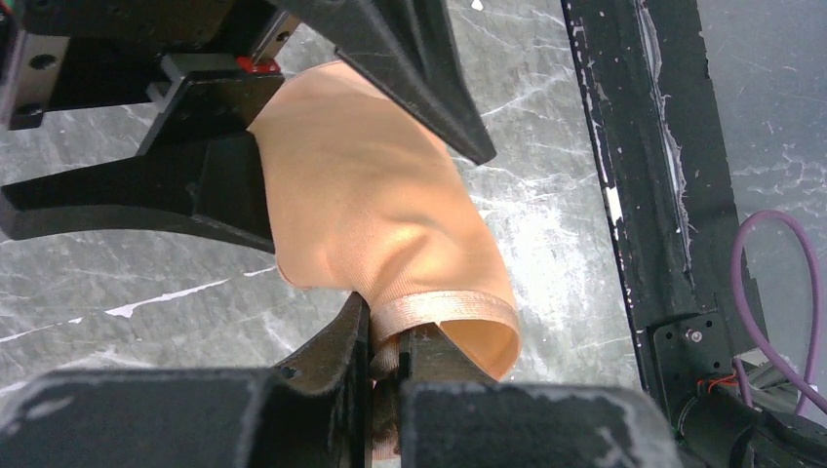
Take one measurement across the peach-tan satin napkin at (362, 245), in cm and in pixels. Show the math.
Real span: about 7.1 cm
Edge pixels: (290, 283), (465, 192)
Span in the image = sqrt((465 - 290)^2 + (283 - 192)^2) = 197 px
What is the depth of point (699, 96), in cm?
37.2
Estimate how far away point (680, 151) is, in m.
0.37
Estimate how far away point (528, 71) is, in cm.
36.0
